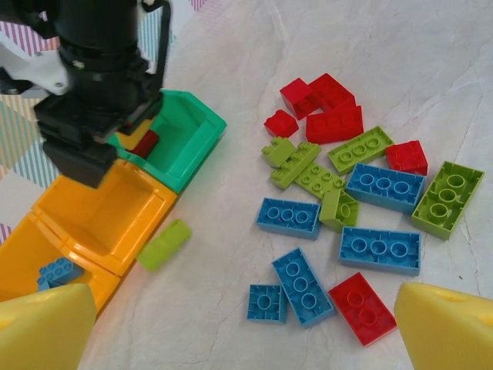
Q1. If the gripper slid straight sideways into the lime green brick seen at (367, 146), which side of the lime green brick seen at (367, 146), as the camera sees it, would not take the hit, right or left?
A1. right

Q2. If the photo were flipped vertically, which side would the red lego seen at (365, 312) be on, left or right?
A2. right

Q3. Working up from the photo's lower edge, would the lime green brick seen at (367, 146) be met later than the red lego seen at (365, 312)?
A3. yes

